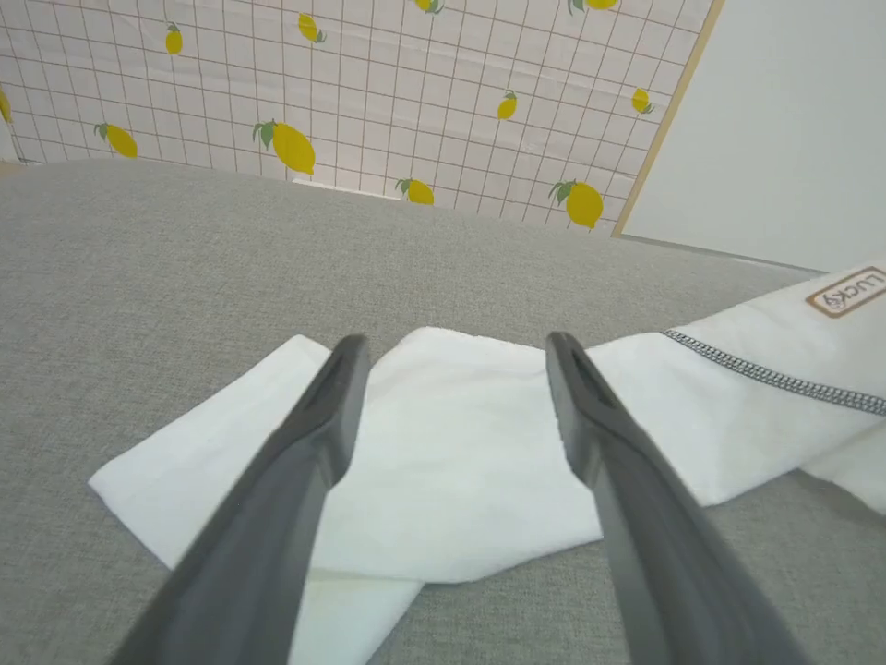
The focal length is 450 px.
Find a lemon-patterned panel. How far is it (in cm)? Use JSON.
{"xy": [330, 82], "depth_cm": 80.9}
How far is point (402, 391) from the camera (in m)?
0.226
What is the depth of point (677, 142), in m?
1.001
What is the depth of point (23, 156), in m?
0.903
